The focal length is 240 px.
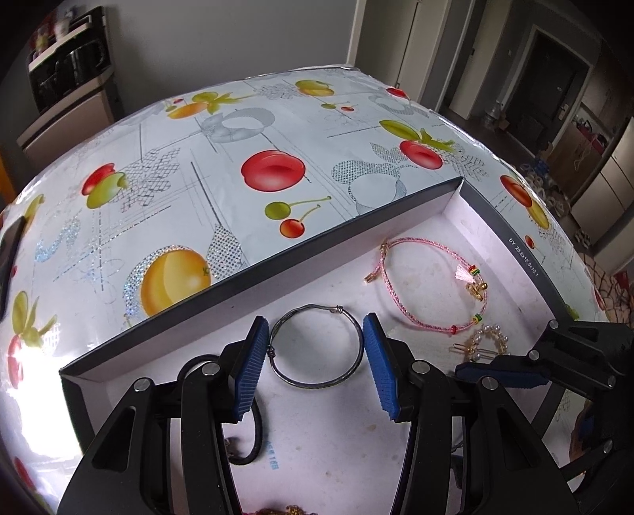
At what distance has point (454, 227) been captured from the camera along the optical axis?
184 mm

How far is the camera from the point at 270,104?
0.27 meters

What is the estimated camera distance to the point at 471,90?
6.501ft

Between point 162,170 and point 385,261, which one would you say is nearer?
point 385,261

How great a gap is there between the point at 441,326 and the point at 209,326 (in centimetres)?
13.7

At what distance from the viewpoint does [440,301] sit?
14.6cm

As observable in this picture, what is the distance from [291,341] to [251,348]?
0.123 ft

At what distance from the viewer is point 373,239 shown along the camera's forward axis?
0.487ft

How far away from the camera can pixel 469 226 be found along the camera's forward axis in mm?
172

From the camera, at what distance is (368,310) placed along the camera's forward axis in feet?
0.45

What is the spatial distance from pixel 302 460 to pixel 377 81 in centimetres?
56.7

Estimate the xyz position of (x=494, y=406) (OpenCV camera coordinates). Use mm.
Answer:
(54, 45, 50)

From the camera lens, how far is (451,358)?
0.412ft

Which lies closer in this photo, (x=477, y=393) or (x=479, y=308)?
(x=477, y=393)

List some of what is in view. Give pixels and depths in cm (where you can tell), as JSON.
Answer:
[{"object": "wire bangle", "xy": [315, 345]}, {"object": "box", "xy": [253, 277], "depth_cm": 10.8}]

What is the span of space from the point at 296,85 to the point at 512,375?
0.44m

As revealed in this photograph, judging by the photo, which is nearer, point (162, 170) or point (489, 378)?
point (489, 378)

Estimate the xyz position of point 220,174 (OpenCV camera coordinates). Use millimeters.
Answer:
(-84, -76, 191)
